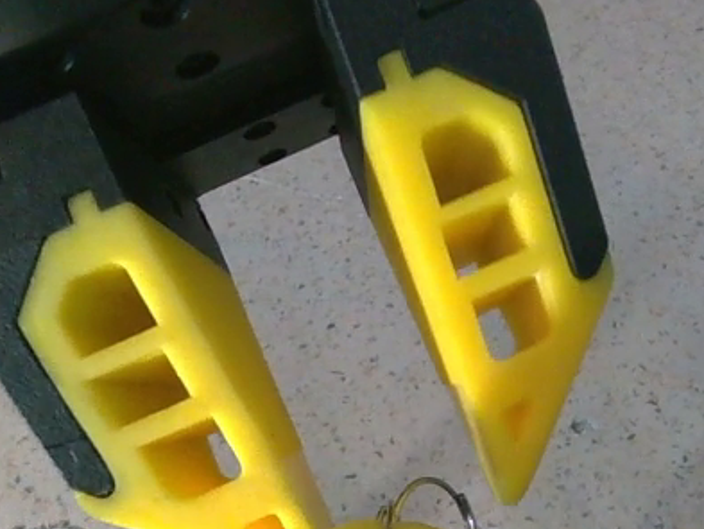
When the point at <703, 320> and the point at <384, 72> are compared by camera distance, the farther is the point at <703, 320>.
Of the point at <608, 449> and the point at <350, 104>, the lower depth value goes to the point at <350, 104>.
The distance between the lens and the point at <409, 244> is 3.6 in.
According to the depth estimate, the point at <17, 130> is 3.6 in from the camera.
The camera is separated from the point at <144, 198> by 3.8 in.
